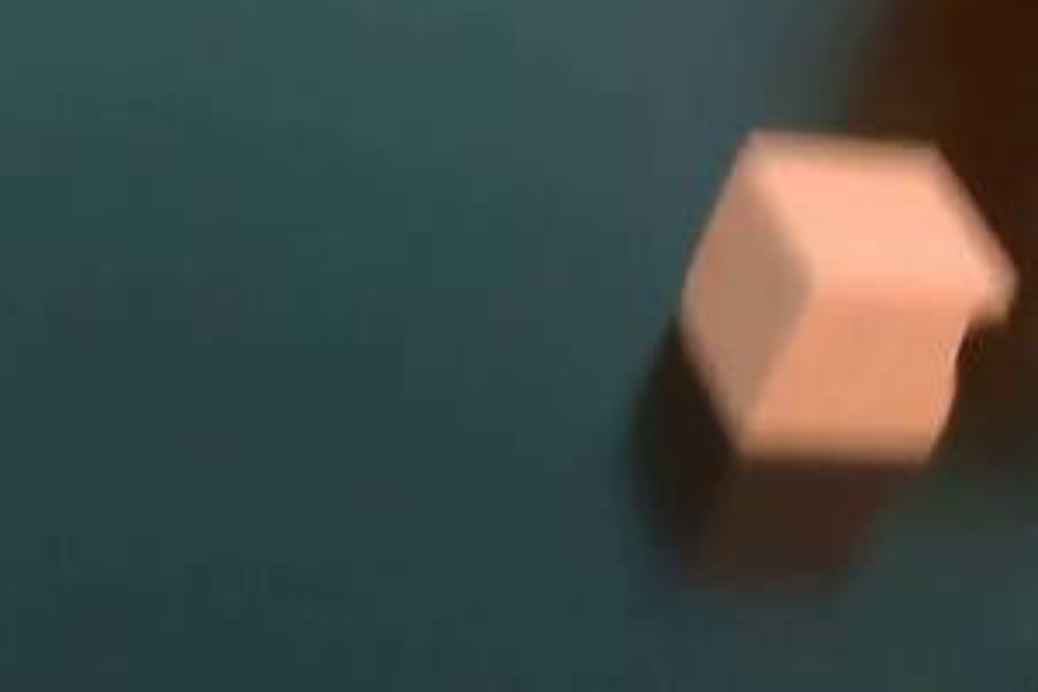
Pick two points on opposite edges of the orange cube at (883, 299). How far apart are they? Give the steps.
Actual size ~ 5.8 cm
Edge pixels: (679, 299), (1008, 299)
Size in the image = 1008 - 679 = 329 px
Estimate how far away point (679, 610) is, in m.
0.32
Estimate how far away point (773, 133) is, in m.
0.44
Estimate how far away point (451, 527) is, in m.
0.32
